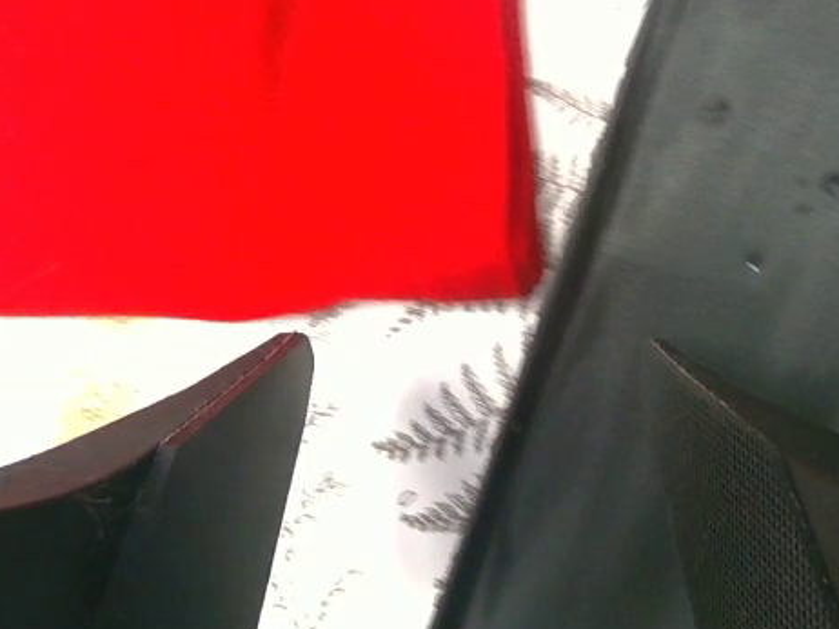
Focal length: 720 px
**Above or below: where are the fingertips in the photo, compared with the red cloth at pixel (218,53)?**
below

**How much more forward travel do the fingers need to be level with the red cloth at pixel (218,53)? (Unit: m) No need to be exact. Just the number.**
0.08

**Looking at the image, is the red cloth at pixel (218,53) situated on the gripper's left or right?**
left

